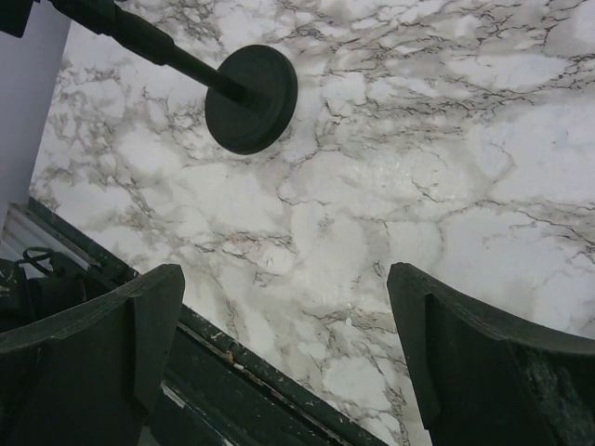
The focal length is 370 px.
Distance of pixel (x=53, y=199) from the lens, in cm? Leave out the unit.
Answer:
57.3
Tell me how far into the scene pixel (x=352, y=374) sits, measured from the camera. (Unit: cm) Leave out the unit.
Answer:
29.7
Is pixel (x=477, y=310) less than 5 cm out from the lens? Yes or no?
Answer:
no
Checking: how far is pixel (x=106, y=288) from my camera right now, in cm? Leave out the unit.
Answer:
47.8
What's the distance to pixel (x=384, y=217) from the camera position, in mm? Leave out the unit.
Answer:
294
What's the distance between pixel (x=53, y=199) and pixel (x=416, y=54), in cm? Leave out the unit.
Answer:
56.9
